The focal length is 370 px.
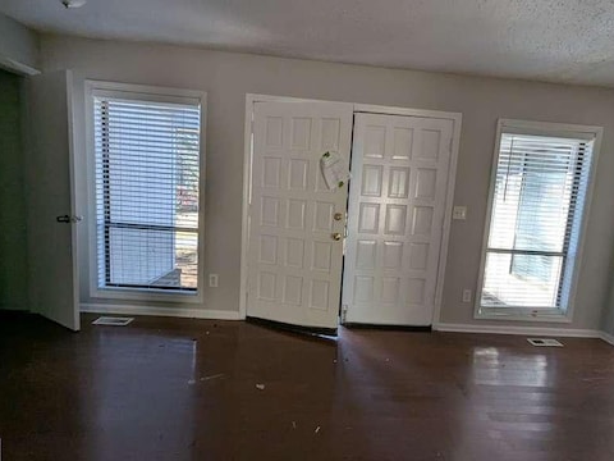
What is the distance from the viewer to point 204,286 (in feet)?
11.8

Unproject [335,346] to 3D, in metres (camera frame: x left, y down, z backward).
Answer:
(-0.26, 0.99, -3.19)

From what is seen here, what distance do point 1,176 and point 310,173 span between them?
8.61ft

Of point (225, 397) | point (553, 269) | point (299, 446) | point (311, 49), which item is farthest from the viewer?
point (553, 269)

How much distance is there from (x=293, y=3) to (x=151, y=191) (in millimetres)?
2087

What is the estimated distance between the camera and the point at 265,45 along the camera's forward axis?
3.00 metres

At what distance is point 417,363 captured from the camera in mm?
2918

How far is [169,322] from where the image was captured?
140 inches

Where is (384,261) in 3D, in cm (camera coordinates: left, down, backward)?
(-74, 30, -348)

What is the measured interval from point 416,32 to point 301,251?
6.40 ft

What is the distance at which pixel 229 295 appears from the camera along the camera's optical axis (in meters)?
3.61

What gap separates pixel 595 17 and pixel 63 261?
4069mm

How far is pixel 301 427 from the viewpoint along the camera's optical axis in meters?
2.12

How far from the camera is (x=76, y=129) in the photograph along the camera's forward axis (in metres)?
3.40

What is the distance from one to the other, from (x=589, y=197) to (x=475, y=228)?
3.69ft

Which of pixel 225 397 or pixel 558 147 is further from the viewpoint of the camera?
pixel 558 147

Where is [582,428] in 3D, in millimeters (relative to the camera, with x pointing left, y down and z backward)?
(-1683, 1207, -2117)

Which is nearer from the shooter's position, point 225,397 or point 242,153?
point 225,397

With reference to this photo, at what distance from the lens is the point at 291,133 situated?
3273 millimetres

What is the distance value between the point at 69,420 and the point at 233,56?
112 inches

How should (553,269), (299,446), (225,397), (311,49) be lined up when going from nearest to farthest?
(299,446) < (225,397) < (311,49) < (553,269)

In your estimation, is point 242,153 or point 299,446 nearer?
point 299,446

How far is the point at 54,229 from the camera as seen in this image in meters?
3.22
